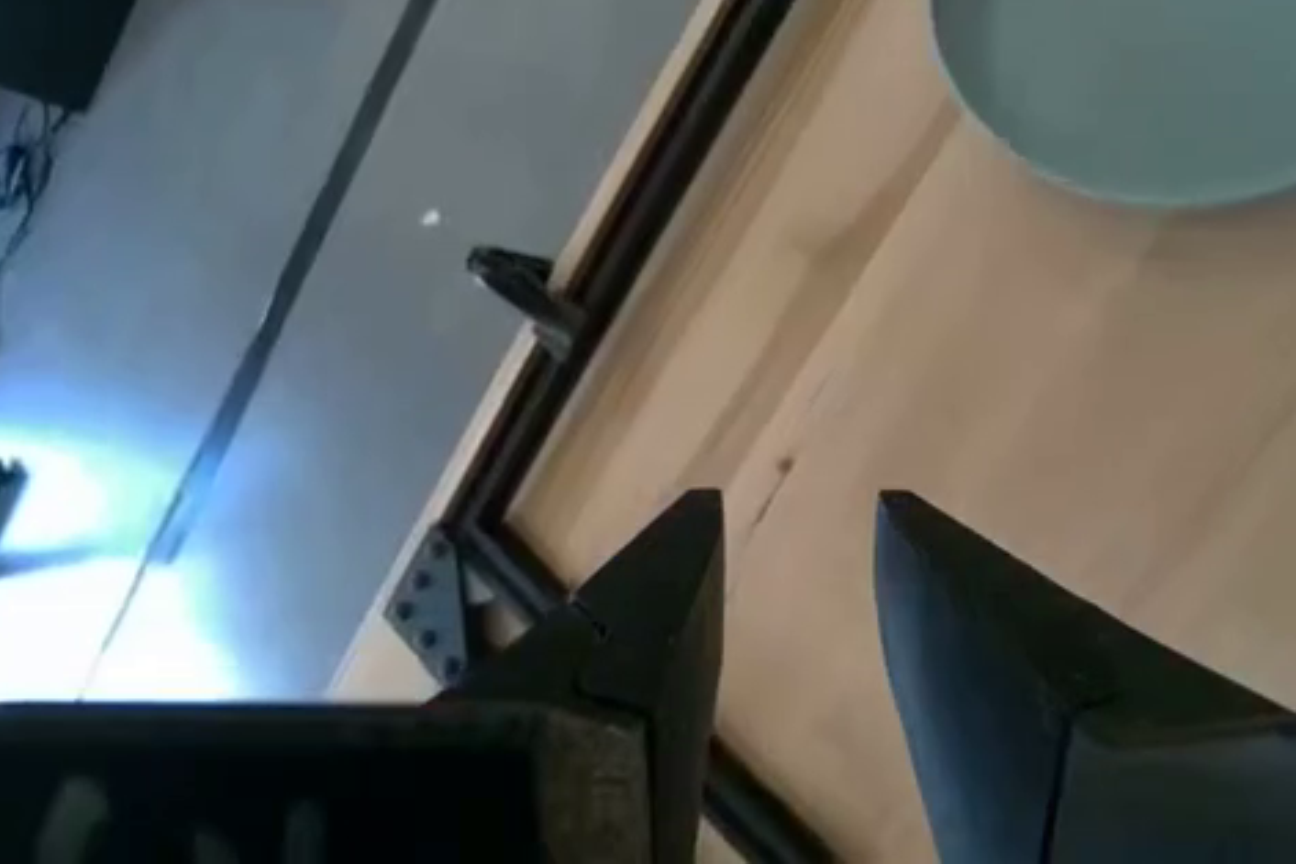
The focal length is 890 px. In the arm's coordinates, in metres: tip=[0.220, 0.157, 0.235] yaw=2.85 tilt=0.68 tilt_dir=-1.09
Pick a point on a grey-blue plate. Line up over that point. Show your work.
Grey-blue plate: pixel (1209, 26)
Where the gripper would land: (1097, 500)
Error right in the image ≈ 0.047 m
Error up in the image ≈ 0.168 m
Image right, in the arm's axes = (cos(yaw), sin(yaw)) = (cos(2.85), sin(2.85)) = (-0.958, 0.287)
Image up, in the arm's axes = (-sin(yaw), cos(yaw)) = (-0.287, -0.958)
Move = error right × image right + error up × image up = 0.047 × (-0.958, 0.287) + 0.168 × (-0.287, -0.958) = (-0.093, -0.147) m
Target = tip + move = (0.220, 0.157) + (-0.093, -0.147) = (0.127, 0.010) m
Length of the move = √((-0.093)² + (-0.147)²) = 0.174 m
Lined up before moving (within 0.02 m)? 0.174 ≥ 0.02, so no
